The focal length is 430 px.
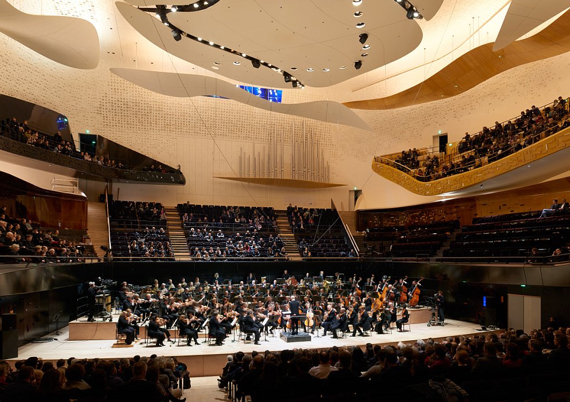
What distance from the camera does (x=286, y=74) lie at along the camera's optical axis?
15758 mm

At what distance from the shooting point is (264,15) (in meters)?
10.9

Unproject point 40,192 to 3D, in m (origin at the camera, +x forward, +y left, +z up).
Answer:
(20.69, 11.64, 0.41)

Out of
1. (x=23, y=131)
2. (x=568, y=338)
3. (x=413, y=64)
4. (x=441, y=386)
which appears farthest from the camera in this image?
(x=413, y=64)

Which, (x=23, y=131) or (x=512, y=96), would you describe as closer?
(x=23, y=131)

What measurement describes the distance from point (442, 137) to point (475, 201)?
14.1ft

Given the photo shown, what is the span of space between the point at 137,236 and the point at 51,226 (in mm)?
4240

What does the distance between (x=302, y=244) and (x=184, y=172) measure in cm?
874

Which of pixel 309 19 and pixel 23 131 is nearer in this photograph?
pixel 309 19

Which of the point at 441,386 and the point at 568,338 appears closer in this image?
the point at 441,386

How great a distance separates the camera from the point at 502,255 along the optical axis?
49.1 ft

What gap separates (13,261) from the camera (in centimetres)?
1141

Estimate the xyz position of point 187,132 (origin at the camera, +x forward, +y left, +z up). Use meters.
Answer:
(27.03, 6.04, 4.27)

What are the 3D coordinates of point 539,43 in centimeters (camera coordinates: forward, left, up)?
(1616, -944, 586)

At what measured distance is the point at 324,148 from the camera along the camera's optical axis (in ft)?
97.3

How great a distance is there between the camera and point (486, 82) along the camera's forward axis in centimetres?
2194

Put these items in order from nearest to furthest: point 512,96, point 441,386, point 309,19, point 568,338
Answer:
1. point 441,386
2. point 568,338
3. point 309,19
4. point 512,96

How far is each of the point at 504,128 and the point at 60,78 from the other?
21.4 meters

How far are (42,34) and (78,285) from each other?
8611 mm

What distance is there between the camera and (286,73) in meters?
15.7

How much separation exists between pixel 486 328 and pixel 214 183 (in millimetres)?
17940

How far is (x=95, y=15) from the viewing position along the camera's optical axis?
63.8ft

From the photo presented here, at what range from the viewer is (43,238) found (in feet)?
47.8
